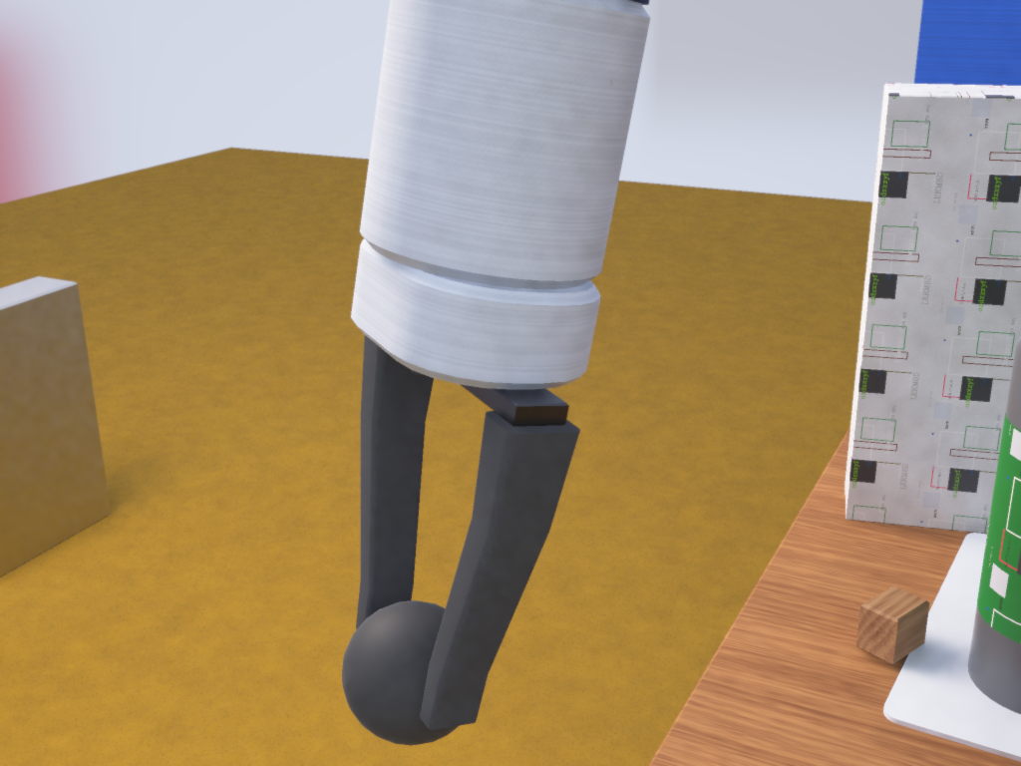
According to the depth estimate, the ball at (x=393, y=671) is 0.34 meters from the camera.
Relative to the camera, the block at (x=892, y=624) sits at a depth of 0.64 meters.
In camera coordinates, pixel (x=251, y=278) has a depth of 4.01 meters.
